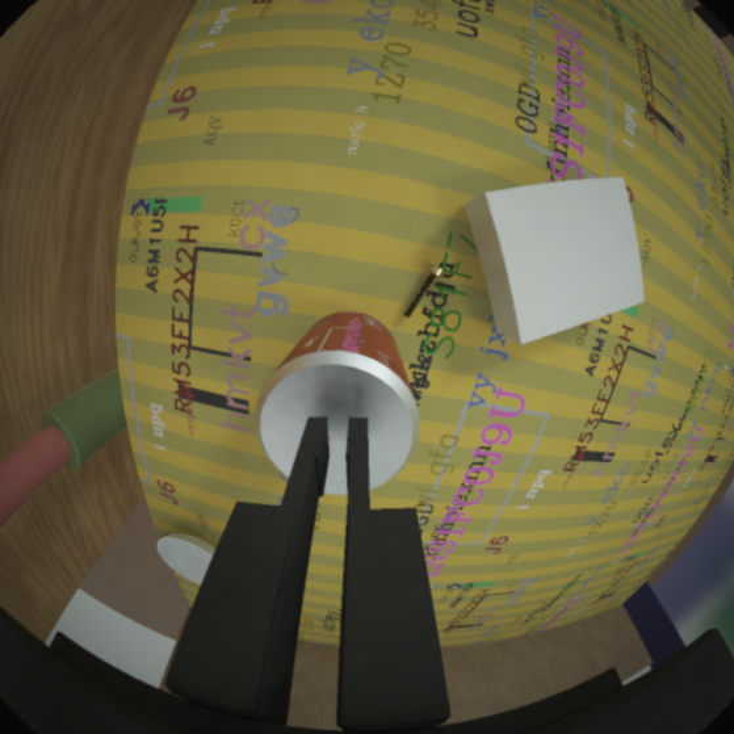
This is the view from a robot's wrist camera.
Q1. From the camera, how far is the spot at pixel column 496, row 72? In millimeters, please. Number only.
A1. 150

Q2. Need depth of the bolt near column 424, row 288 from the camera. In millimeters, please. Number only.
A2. 207

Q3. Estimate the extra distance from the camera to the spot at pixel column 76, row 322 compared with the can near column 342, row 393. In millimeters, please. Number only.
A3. 257

